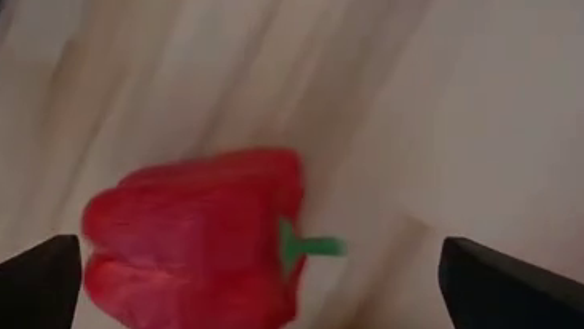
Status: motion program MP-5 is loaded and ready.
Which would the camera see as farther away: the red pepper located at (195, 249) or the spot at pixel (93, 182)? the spot at pixel (93, 182)
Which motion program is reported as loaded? MP-5
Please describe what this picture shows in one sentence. A red bell pepper with a green stem lies on a pale, wood-patterned surface, with the dark tips of a gripper visible at the left and right edges.
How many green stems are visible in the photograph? One green stem
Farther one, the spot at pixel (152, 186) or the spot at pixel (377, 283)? the spot at pixel (377, 283)
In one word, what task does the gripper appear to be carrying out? Grasping
